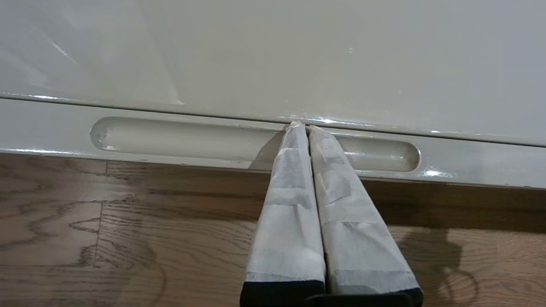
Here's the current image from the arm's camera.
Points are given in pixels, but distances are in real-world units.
(1) What's the straight distance from the spot at (153, 263) over to the spot at (502, 302)? Answer in a sentence.
Solution: That's roughly 82.0 cm.
(2) Can you tell me whether the spot at (96, 234) or the spot at (498, 228) is closer to the camera? Answer in a sentence.
Solution: Pretty sure it's the spot at (96, 234).
(3) camera to the spot at (431, 211) distance pls
Answer in a sentence.
Solution: I'd say 78.2 cm.
